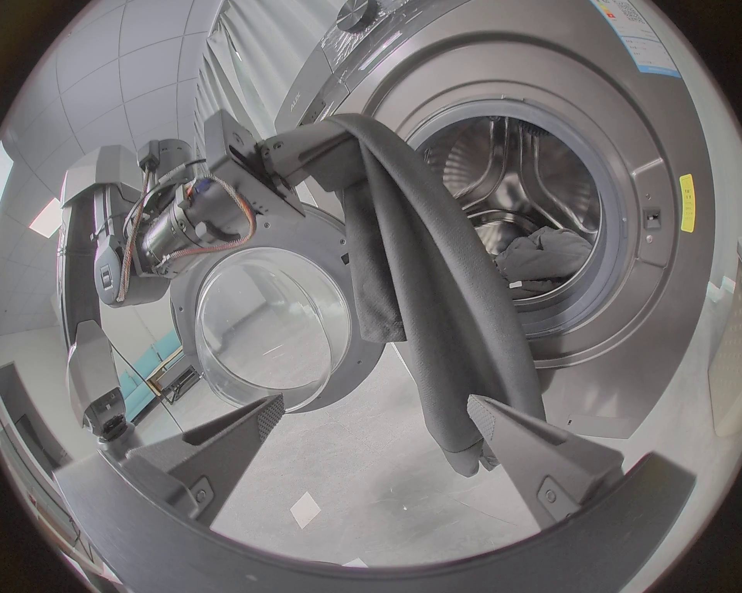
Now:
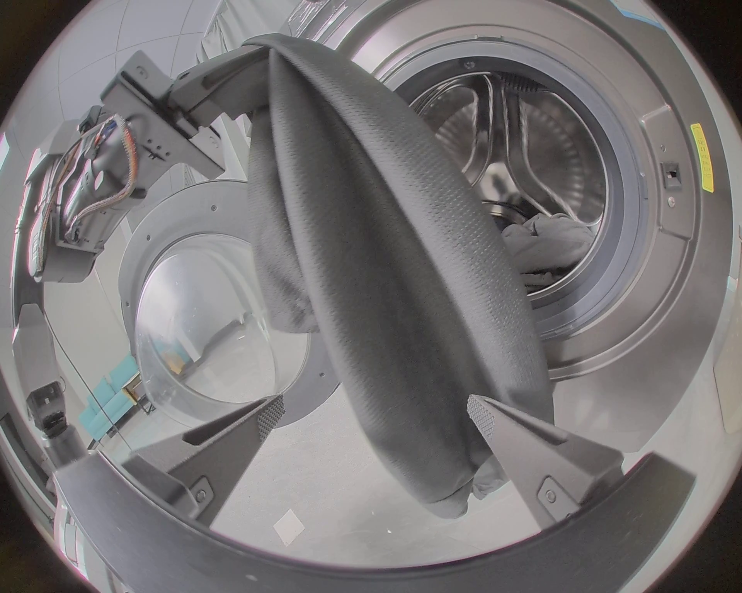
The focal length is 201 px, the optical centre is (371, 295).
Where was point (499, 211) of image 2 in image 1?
[511, 218]
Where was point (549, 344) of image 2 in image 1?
[545, 339]
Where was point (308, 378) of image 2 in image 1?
[348, 365]
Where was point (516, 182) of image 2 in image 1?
[527, 192]
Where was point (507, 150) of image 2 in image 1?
[520, 163]
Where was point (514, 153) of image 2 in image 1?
[526, 166]
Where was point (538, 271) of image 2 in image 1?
[541, 279]
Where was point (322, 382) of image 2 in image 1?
[359, 368]
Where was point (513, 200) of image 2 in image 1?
[524, 208]
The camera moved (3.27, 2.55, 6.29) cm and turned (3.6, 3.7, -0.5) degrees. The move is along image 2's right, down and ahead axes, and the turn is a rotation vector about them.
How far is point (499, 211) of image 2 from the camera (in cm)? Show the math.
In image 1: (511, 218)
Lens distortion: too large to triangulate
Depth ≈ 37.3 cm
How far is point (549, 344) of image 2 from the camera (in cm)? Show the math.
In image 1: (545, 339)
Lens distortion: too large to triangulate
Depth ≈ 17.6 cm
